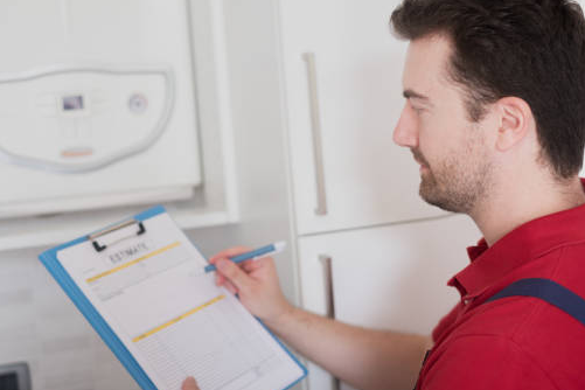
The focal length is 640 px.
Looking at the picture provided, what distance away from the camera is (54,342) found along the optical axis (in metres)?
1.50

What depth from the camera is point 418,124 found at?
1016 millimetres

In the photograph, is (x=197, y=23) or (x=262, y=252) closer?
(x=262, y=252)

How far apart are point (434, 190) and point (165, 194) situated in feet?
2.20

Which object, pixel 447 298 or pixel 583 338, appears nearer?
pixel 583 338

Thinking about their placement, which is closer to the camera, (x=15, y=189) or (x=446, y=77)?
(x=446, y=77)

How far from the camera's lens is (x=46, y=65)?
129 centimetres

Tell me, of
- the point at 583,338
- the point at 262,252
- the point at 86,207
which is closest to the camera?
the point at 583,338

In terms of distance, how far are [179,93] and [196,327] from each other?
557 mm

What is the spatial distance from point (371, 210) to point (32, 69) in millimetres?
744

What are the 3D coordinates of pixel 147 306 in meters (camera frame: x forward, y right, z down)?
(1.07, -0.24, 0.19)

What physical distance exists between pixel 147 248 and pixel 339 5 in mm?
578

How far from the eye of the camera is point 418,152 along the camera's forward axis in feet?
3.36

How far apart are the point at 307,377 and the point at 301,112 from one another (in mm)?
517

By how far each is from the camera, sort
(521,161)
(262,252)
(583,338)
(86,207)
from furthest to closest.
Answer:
(86,207)
(262,252)
(521,161)
(583,338)

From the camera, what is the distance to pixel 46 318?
4.88 ft

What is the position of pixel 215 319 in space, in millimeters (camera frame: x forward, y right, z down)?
(1139, -137, 220)

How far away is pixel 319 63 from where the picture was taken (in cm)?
121

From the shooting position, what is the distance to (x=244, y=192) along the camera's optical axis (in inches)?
55.2

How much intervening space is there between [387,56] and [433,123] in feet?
1.08

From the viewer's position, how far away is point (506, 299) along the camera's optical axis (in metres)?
0.80

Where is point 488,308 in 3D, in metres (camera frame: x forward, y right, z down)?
(0.81, 0.24, 0.14)

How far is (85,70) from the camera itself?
1.33m
